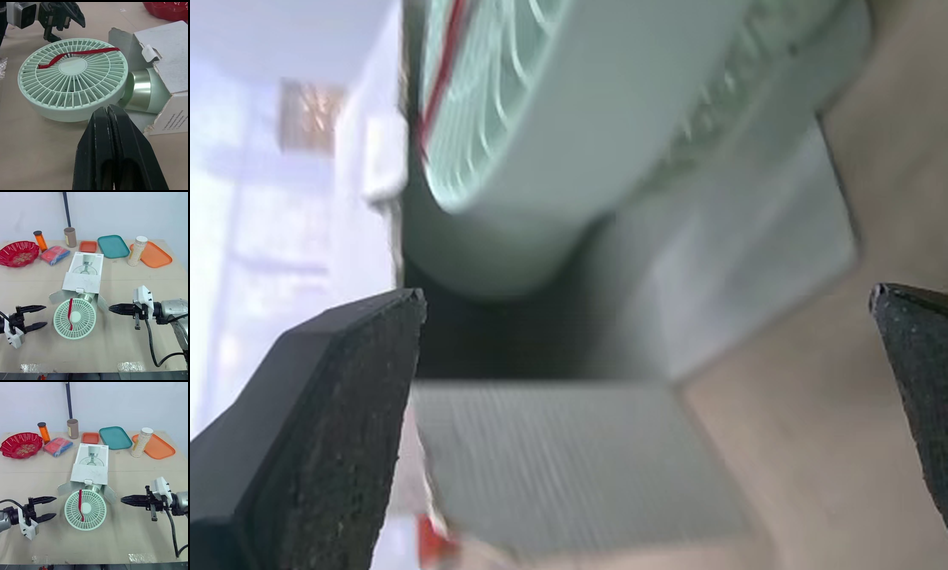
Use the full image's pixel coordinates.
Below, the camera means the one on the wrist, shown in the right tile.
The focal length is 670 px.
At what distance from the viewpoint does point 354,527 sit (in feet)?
0.246

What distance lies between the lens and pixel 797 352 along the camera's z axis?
0.161 m

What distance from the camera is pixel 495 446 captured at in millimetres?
162

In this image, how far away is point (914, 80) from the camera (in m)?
0.126

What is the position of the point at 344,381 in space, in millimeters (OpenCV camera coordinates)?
(-24, 10, 73)

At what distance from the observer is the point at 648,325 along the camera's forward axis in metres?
0.237

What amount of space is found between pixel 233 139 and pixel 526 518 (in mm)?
964

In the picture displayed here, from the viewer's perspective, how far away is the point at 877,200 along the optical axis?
5.31 inches

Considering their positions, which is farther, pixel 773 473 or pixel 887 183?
pixel 773 473

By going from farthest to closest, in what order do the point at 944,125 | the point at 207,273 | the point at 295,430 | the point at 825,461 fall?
1. the point at 207,273
2. the point at 825,461
3. the point at 944,125
4. the point at 295,430

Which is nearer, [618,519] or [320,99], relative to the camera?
[618,519]

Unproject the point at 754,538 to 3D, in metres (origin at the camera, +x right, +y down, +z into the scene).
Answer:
(0.049, 0.066, 0.173)

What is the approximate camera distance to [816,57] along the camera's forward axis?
6.03 inches

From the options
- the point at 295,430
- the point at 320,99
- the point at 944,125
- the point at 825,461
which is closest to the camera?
the point at 295,430

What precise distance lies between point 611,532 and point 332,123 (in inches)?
19.39

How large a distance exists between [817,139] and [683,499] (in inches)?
3.83

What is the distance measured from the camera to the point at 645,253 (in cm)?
24.2

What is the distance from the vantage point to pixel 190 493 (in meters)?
0.059

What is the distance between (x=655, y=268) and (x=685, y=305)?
0.025 m

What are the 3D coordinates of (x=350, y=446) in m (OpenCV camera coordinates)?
(-0.024, 0.017, 0.075)

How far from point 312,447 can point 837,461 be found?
0.391 feet

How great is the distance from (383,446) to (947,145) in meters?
0.109
